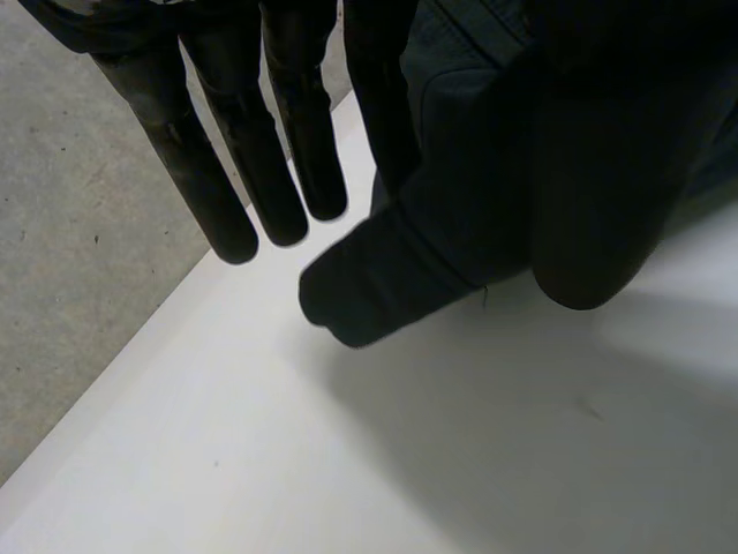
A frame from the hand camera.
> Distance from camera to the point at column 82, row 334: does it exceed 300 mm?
Yes.
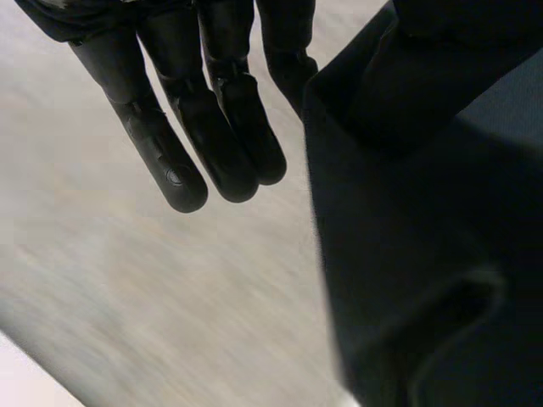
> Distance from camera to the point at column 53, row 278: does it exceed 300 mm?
Yes.
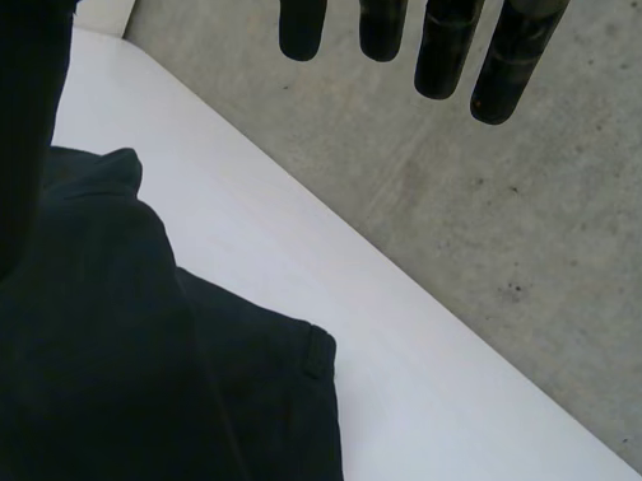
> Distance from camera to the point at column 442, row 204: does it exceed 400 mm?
Yes.
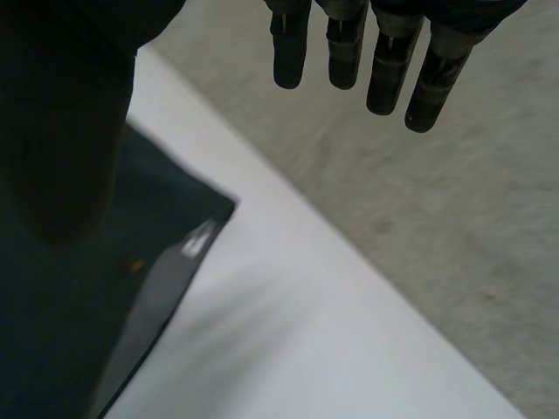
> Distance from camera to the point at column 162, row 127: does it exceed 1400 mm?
No.
